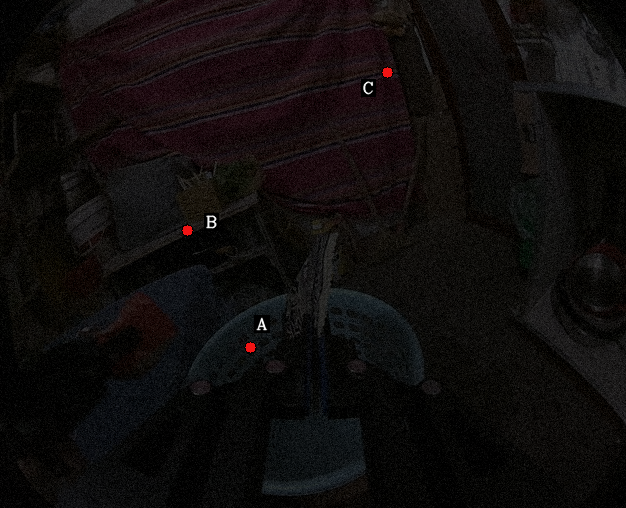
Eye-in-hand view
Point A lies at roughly 31 cm from the camera.
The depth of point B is 77 cm.
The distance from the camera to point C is 105 cm.
